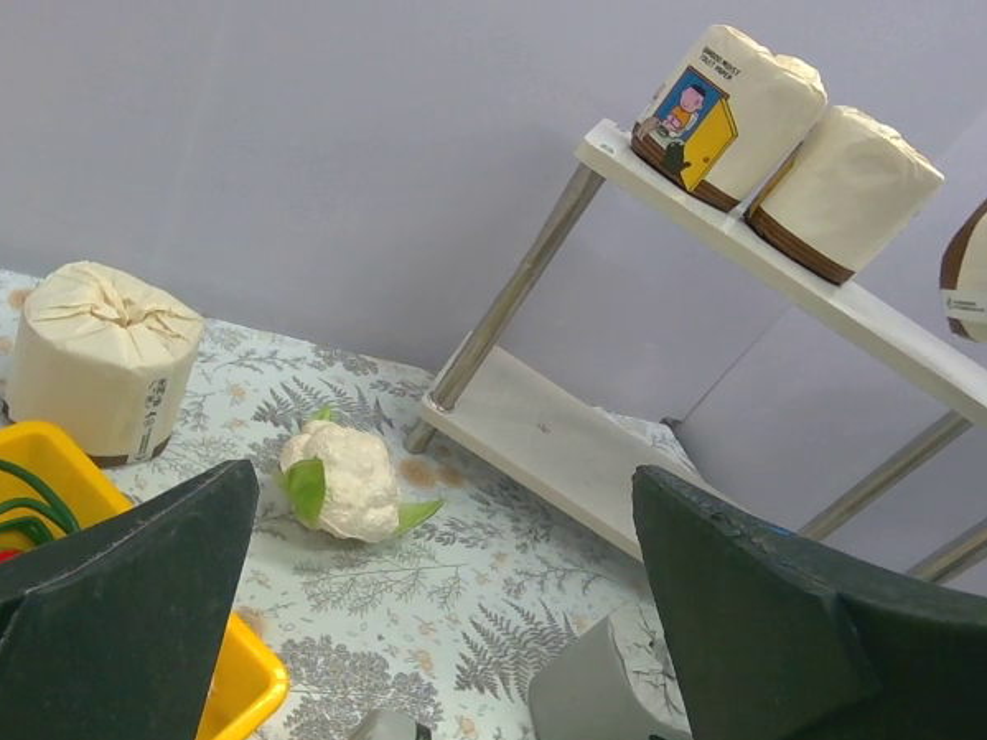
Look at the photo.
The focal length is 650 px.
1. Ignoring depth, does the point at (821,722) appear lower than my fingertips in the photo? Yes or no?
Yes
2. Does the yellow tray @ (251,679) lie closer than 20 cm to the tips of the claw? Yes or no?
No
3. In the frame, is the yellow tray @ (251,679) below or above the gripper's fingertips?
Below
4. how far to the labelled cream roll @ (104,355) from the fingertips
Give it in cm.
~36.0 cm
